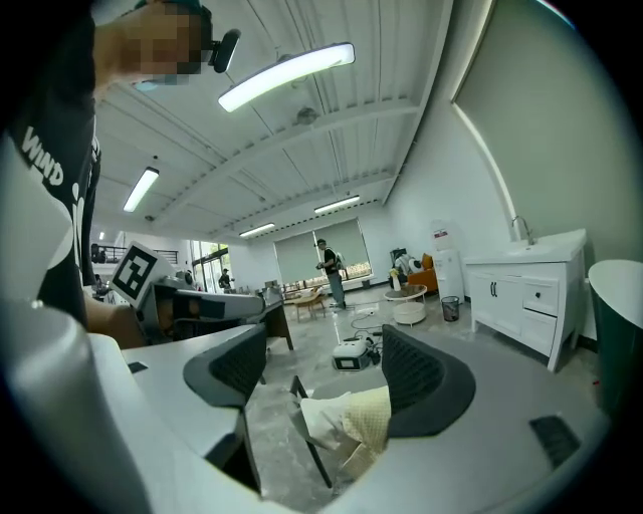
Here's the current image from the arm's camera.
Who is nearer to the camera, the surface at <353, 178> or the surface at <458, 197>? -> The surface at <458, 197>
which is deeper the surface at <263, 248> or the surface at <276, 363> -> The surface at <263, 248>
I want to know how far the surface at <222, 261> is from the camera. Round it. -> Approx. 5.1 m
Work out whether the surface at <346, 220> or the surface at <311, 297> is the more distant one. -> The surface at <346, 220>
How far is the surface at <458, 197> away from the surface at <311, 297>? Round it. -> Approx. 3.1 m
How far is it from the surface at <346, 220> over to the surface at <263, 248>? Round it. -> Approx. 2.9 m
